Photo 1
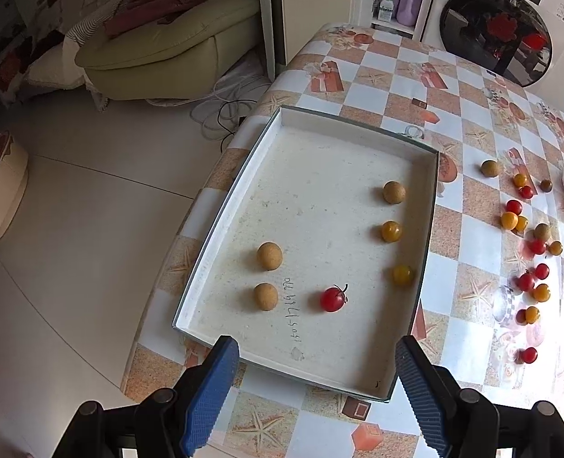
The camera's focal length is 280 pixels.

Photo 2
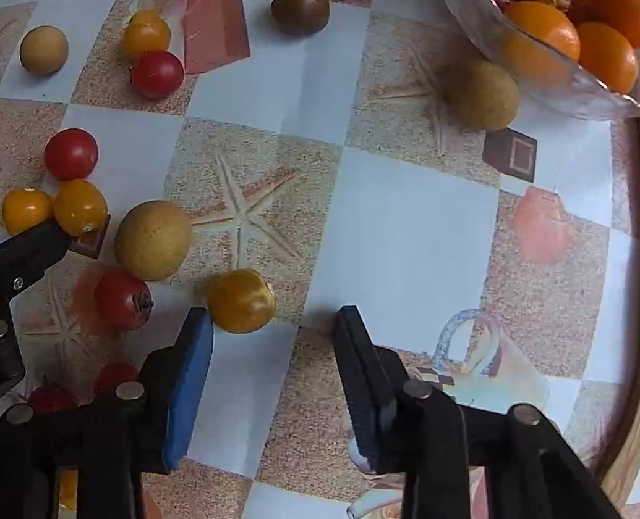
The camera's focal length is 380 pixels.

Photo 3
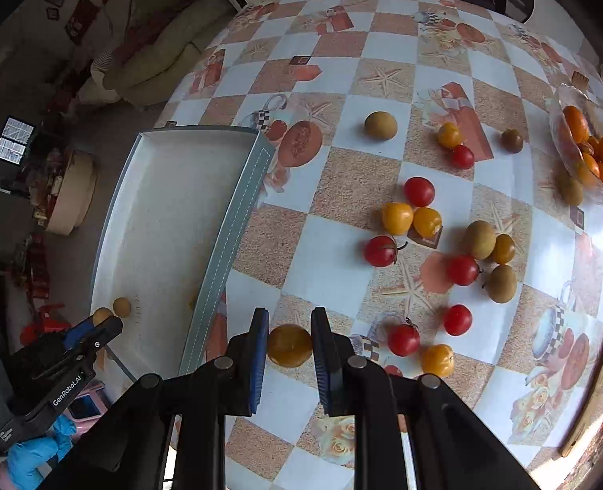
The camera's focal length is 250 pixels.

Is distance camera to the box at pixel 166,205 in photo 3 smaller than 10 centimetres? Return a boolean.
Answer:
false
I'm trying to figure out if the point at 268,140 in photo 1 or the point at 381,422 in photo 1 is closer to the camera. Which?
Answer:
the point at 381,422 in photo 1
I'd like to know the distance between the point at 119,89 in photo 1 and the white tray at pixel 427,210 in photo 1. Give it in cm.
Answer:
approximately 154.3 centimetres
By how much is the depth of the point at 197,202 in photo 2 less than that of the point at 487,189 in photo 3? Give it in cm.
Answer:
2.1 centimetres
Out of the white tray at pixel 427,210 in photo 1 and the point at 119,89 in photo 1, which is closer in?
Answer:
the white tray at pixel 427,210 in photo 1
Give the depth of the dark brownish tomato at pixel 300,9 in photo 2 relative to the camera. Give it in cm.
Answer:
approximately 12.0 centimetres
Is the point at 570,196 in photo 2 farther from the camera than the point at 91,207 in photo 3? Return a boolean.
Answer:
false
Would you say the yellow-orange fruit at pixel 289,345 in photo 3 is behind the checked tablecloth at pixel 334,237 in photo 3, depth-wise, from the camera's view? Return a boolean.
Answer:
false
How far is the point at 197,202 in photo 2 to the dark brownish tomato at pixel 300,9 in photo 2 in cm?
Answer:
approximately 8.4 centimetres
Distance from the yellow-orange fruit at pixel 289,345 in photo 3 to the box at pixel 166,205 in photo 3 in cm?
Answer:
approximately 23.5 centimetres
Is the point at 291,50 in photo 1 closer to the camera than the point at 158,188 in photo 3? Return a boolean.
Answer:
false
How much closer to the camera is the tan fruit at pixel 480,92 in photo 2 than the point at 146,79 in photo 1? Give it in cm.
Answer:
94.2 centimetres
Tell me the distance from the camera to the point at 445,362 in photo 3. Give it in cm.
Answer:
approximately 12.9 centimetres
